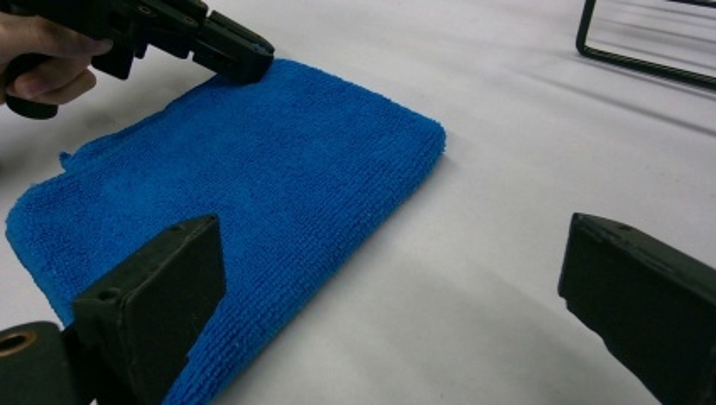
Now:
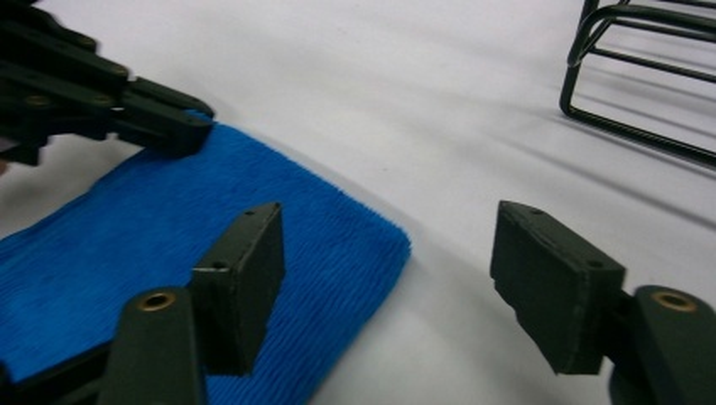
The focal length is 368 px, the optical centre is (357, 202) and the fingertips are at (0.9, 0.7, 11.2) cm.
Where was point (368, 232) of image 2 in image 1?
[411, 126]
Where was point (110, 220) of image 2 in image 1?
[183, 127]
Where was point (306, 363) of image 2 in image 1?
[360, 214]
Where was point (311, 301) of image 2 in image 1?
[364, 171]
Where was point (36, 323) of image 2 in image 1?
[127, 198]
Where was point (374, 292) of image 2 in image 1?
[416, 168]
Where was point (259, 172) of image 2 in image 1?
[316, 89]
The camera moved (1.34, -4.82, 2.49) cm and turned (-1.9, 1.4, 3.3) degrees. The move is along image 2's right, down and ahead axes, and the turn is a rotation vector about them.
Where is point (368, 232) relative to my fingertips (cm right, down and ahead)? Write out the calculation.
Same point in image 1: (411, 126)
Lens distortion: small
Without the rotation = (411, 126) rotated by (1.9, -1.4, -3.3) degrees = (397, 111)
Shift in y = 111 - 232 = -121 px
Pixels from centre = 111 - 202 = -91 px
Depth = (focal length * move down - pixels from centre * move ahead) / shift = (368 * (-4.82) - (-91) * 2.49) / (-121) = (-1773.76 - (-226.59)) / (-121) = -1547.17 / (-121) = 12.8 cm
Right of the camera = (x - centre x) * depth / focal length = (368 - 357) * 12.8 / 368 = 0.4 cm
Down from the camera = (y - centre y) * depth / focal length = (232 - 202) * 12.8 / 368 = 1.0 cm
Offset = (right, down, depth) - fingertips = (0.4, 1.0, 12.8) - (0.9, 0.7, 11.2) = (-0.5, 0.3, 1.6) cm
Between the fingers? maybe
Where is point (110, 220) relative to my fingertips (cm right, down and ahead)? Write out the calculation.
Same point in image 1: (183, 127)
Lens distortion: small
Without the rotation = (183, 127) rotated by (1.9, -1.4, -3.3) degrees = (166, 124)
Shift in y = 124 - 220 = -96 px
Pixels from centre = 124 - 202 = -78 px
Depth = (focal length * move down - pixels from centre * move ahead) / shift = (368 * (-4.82) - (-78) * 2.49) / (-96) = (-1773.76 - (-194.22)) / (-96) = -1579.54 / (-96) = 16.5 cm
Right of the camera = (x - centre x) * depth / focal length = (110 - 357) * 16.5 / 368 = -11.1 cm
Down from the camera = (y - centre y) * depth / focal length = (220 - 202) * 16.5 / 368 = 0.8 cm
Offset = (right, down, depth) - fingertips = (-11.1, 0.8, 16.5) - (0.9, 0.7, 11.2) = (-12.0, 0.1, 5.3) cm
Between the fingers? no
